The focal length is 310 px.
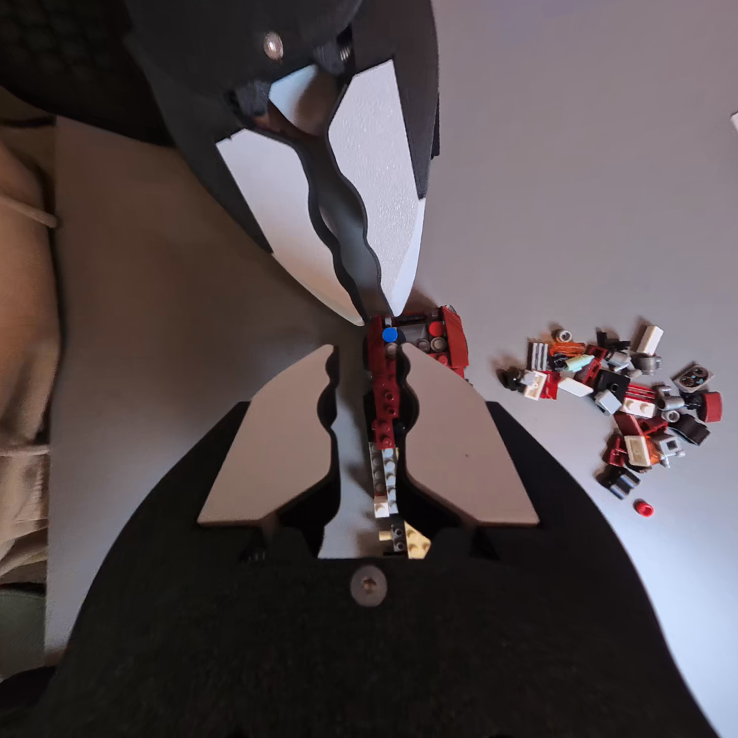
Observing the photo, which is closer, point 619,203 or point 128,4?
point 128,4

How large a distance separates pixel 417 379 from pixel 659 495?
18.5 cm

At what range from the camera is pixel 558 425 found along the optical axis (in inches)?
7.24

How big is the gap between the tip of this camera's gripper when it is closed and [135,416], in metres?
0.169

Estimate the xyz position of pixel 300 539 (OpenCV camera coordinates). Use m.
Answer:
(-0.013, 0.032, 0.059)

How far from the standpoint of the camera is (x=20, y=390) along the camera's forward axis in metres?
0.190

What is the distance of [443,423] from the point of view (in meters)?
0.087

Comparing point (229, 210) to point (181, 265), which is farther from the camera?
point (181, 265)

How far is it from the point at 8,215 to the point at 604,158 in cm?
34.2

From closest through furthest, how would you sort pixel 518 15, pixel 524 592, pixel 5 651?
pixel 524 592, pixel 518 15, pixel 5 651

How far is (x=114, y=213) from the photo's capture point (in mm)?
199

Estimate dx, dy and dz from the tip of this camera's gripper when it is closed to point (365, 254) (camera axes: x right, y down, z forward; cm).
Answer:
(-0.2, -6.2, 4.4)

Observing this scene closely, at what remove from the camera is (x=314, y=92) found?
0.384ft

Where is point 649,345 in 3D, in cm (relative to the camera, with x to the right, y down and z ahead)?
(15.7, -1.3, 17.4)

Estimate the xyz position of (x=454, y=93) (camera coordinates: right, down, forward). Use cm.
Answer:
(5.0, -16.1, 18.1)

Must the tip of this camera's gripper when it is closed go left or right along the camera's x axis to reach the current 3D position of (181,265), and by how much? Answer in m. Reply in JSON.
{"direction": "left", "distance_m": 0.119}

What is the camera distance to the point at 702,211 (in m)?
0.173

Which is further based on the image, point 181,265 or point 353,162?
point 181,265

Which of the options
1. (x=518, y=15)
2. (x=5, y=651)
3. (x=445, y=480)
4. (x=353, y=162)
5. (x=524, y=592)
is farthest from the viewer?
(x=5, y=651)

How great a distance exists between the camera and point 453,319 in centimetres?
15.6

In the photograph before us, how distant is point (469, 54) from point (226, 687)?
274 mm

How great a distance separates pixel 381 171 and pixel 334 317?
3.60 inches

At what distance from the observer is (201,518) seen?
63 mm

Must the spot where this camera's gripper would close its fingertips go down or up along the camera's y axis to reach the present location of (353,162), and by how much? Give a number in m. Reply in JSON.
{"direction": "up", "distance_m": 0.067}

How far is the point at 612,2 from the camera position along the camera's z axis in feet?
0.565

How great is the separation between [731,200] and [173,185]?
1.070ft

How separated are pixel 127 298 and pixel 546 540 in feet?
0.820
